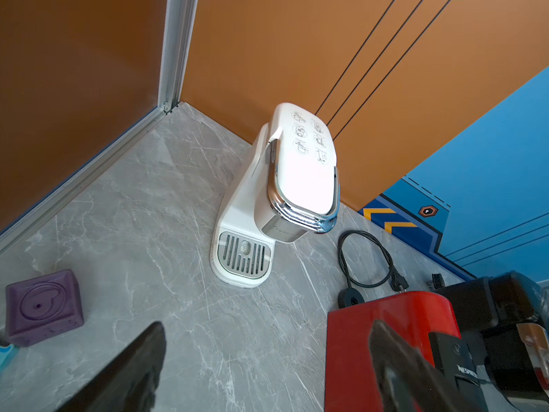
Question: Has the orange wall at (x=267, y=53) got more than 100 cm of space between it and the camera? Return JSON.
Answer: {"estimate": false}

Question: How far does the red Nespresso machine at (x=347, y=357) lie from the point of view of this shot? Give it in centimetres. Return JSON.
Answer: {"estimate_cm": 38.3}

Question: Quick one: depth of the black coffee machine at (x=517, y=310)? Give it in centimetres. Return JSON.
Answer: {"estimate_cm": 37.3}

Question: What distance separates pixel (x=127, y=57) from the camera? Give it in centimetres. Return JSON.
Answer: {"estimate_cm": 39.2}

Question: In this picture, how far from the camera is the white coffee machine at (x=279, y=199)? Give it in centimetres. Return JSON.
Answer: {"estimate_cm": 24.1}

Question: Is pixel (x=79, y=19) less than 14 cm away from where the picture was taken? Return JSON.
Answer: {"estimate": false}

